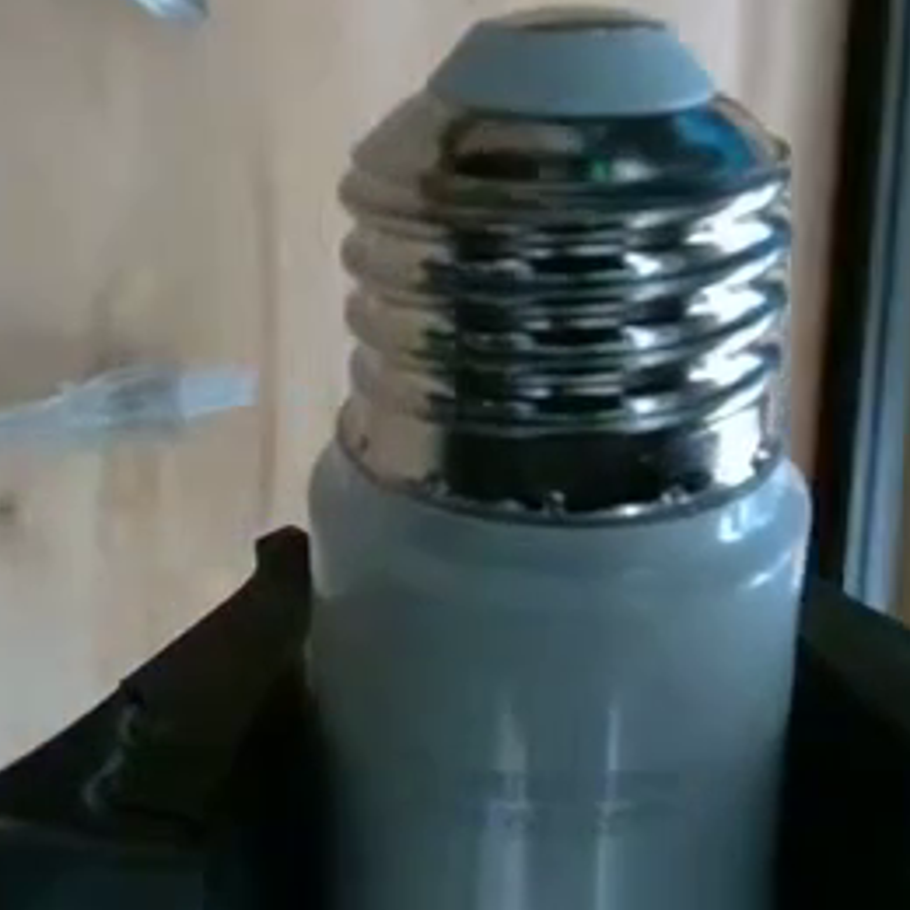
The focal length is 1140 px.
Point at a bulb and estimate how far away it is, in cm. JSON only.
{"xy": [558, 491], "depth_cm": 7.1}
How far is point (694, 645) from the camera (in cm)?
7.1
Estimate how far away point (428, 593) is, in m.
0.07
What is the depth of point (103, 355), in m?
0.27
